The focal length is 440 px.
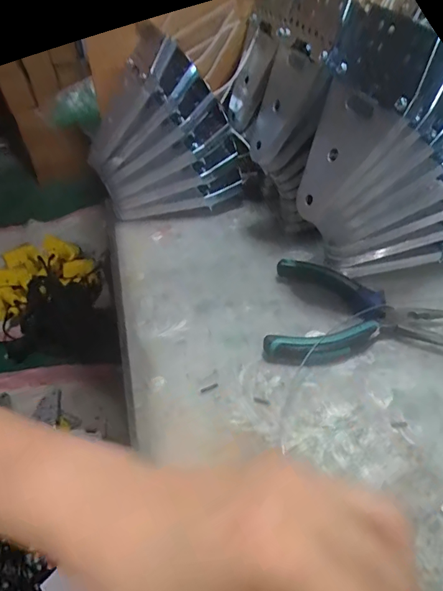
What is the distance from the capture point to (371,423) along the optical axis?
29.1 cm

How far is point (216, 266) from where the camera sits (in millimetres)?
408

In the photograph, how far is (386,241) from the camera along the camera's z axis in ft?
1.210

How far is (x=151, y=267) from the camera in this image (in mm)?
398

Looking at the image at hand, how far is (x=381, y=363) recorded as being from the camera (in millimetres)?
327

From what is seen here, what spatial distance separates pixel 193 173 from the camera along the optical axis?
0.449 m

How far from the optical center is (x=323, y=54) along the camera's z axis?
326 millimetres

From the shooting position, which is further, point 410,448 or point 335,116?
point 335,116

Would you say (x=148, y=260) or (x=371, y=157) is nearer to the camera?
(x=371, y=157)

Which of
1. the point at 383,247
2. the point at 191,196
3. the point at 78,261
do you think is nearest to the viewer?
the point at 383,247

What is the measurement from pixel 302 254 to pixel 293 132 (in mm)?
113

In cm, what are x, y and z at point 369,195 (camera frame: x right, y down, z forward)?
(11.0, -7.5, 32.8)

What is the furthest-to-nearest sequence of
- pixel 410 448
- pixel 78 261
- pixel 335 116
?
pixel 78 261
pixel 335 116
pixel 410 448

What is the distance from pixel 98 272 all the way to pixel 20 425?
133.6 cm

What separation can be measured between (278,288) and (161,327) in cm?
11.0

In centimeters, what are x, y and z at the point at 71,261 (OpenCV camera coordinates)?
(-50.1, -11.4, 146.8)

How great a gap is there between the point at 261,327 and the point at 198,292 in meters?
0.067

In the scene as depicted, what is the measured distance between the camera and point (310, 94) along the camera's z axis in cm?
34.3

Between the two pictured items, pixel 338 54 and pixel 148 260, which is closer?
pixel 338 54

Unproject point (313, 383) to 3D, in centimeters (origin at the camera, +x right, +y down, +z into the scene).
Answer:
(6.6, 6.3, 31.3)

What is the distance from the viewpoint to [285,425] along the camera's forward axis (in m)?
0.288

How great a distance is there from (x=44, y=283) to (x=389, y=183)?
4.236 feet

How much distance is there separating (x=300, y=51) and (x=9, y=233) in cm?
156.2
